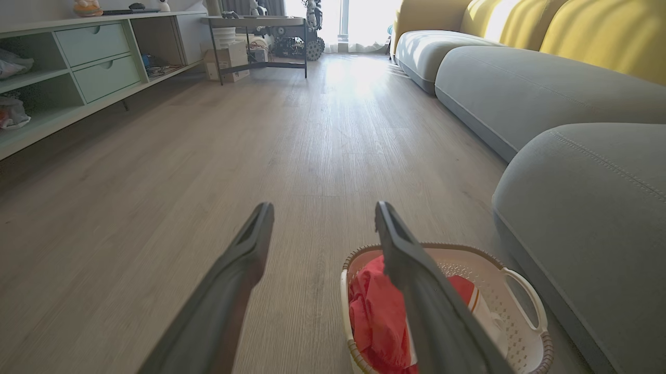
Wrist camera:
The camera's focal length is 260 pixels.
Operator: What's the length of the vector from the spot at pixel (443, 164) to the spot at pixel (446, 129), in feet?
Robot: 1.3
Operator: Does the spot at pixel (443, 164) appear deeper in the image than the spot at pixel (446, 129)? Reply YES or NO.
Robot: NO
Operator: The spot at pixel (448, 115) is how far from the camera, in feet?
Robot: 5.0
